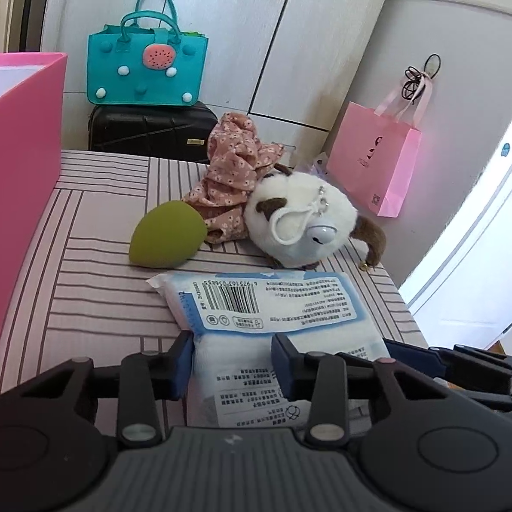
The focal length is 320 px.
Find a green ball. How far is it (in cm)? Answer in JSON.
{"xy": [170, 233], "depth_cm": 19.6}
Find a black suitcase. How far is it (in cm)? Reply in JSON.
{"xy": [170, 133], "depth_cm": 76.8}
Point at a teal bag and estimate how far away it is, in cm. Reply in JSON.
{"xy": [134, 65], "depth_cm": 64.8}
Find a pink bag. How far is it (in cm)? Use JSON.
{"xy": [373, 156], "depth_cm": 80.5}
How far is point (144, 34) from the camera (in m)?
0.592
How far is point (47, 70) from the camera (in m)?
0.148
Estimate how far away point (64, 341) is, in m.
0.153
